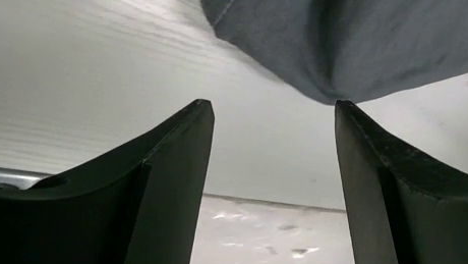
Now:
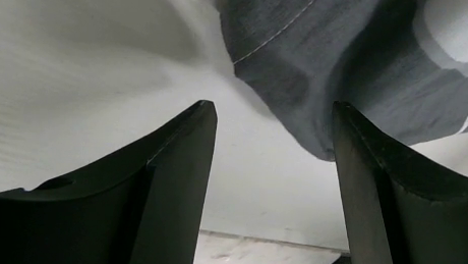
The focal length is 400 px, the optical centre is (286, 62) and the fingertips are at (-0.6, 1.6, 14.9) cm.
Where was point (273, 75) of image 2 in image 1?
[244, 30]
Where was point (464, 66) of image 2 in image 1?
out of view
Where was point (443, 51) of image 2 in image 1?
out of view
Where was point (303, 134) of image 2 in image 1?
[298, 80]
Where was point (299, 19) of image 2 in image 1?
out of view
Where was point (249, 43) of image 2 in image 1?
[218, 8]
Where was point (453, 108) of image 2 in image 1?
[461, 42]
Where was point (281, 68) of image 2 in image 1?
[249, 23]
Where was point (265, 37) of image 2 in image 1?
[227, 0]
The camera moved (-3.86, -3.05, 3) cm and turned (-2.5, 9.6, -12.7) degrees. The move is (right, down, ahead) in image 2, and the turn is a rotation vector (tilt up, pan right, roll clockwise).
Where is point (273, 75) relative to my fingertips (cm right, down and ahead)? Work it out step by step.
Same point in image 1: (244, 30)
Lens distortion: small
With the camera's turn undone = (244, 30) rotated by (2.5, -9.6, 12.7) degrees = (185, -5)
Disparity in x = 185 - 273 = -88 px
Pixels from centre = 185 - 286 = -101 px
Depth = (focal length * move right - pixels from centre * move ahead) / disparity = (400 * (-3.86) - (-101) * 3) / (-88) = (-1544 - (-303)) / (-88) = -1241 / (-88) = 14.1 cm
Right of the camera = (x - centre x) * depth / focal length = (273 - 286) * 14.1 / 400 = -0.5 cm
Down from the camera = (y - centre y) * depth / focal length = (75 - 62) * 14.1 / 400 = 0.5 cm
Offset = (right, down, depth) - fingertips = (-0.5, 0.5, 14.1) - (-0.6, 1.6, 14.9) = (0.1, -1.1, -0.8) cm
Is that point where the fingertips would close? maybe
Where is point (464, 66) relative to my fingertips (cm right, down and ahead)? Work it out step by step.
Same point in image 1: out of view, so can't triangulate
Depth: about 15.8 cm
Right of the camera = (x - centre x) * depth / focal length = (464 - 286) * 15.8 / 400 = 7.0 cm
Down from the camera = (y - centre y) * depth / focal length = (66 - 62) * 15.8 / 400 = 0.2 cm
Offset = (right, down, depth) - fingertips = (7.0, 0.2, 15.8) - (-0.6, 1.6, 14.9) = (7.6, -1.4, 0.9) cm
Is that point where the fingertips would close? no
